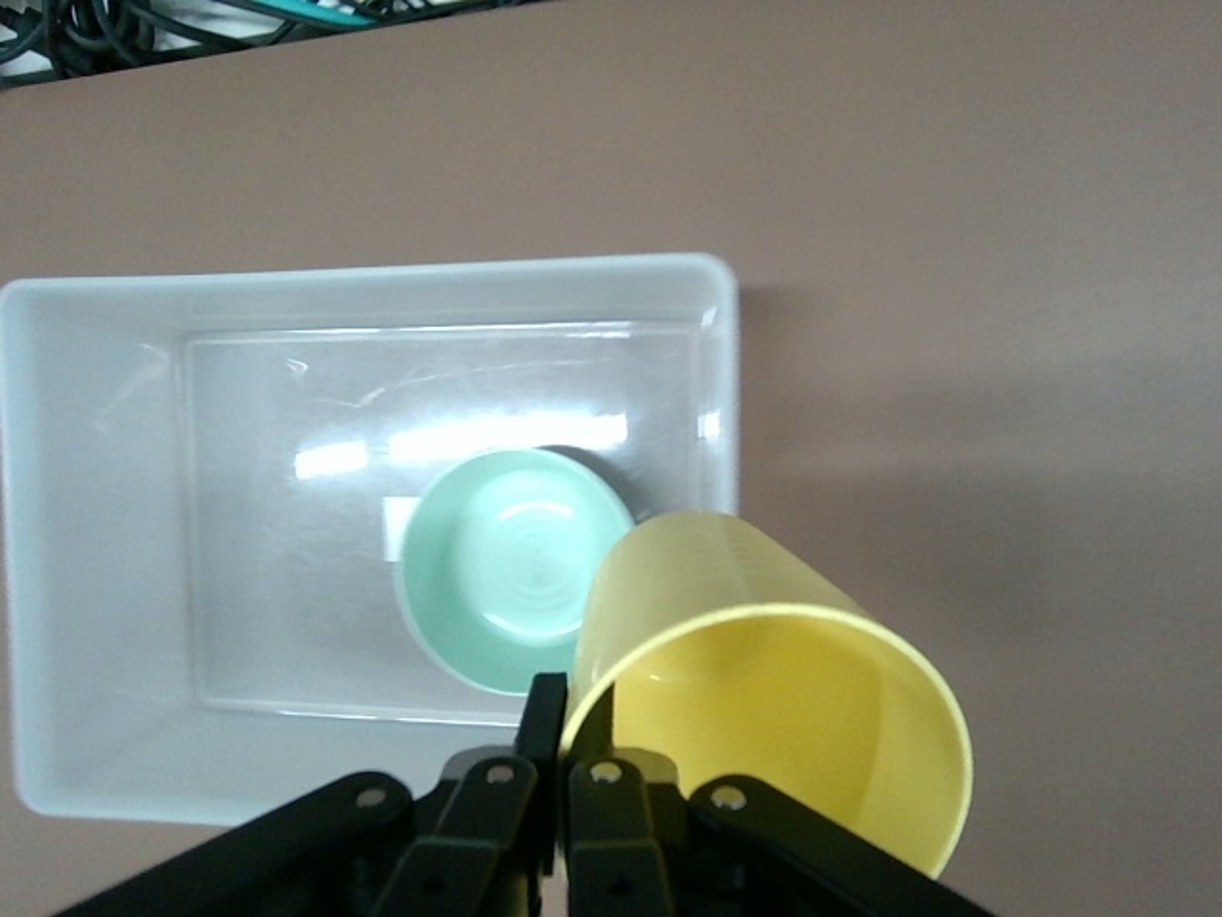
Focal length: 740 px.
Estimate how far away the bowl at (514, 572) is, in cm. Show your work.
True size ≈ 12.0 cm
Edge pixels: (452, 674), (552, 451)
Size in pixels = √((552 - 452)² + (674 - 451)²) = 244 px
Distance from the camera = focal length · true size / size in pixels = 740 · 12.0 / 244 = 36.4 cm
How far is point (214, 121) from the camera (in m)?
0.41
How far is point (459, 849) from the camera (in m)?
0.09
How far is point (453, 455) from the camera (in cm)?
39.9
